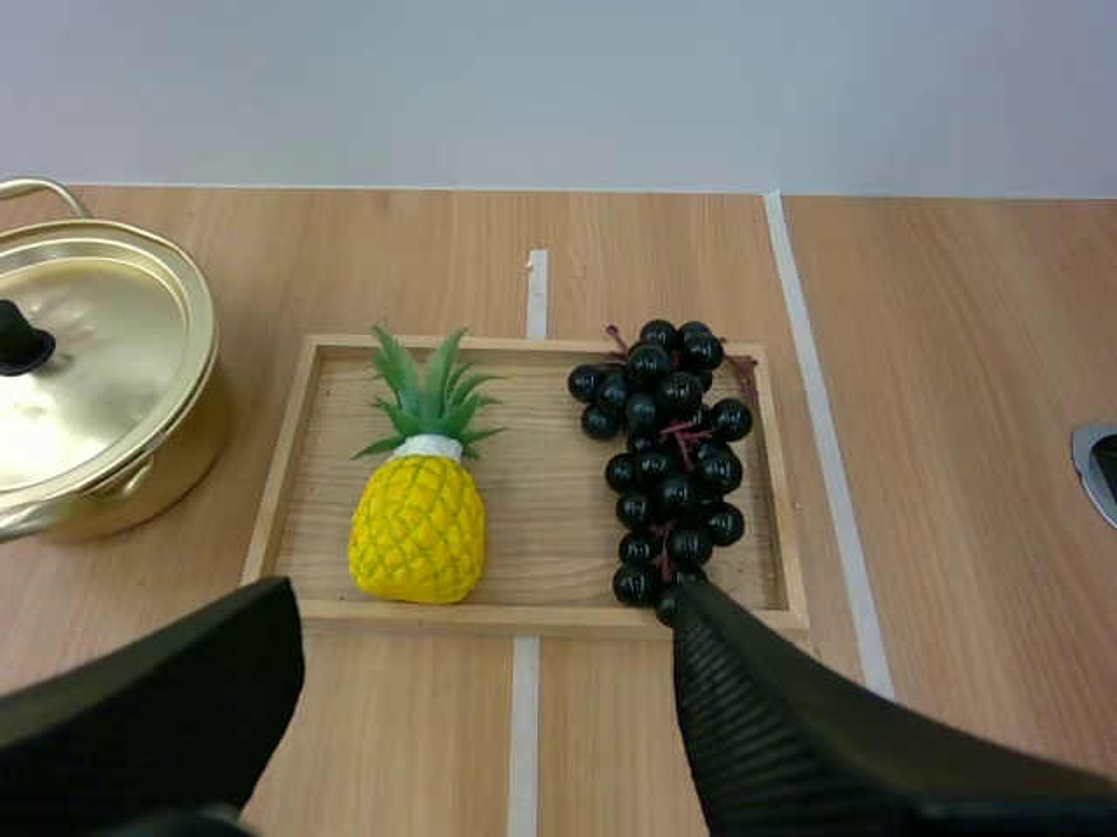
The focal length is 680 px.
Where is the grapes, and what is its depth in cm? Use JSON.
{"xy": [678, 396], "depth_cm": 31.1}
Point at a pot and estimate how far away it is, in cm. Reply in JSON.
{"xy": [70, 400], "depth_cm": 29.9}
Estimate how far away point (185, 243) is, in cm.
44.8
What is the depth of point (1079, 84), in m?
0.404
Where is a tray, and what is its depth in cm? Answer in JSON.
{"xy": [541, 504], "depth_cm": 34.8}
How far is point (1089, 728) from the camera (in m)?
0.305
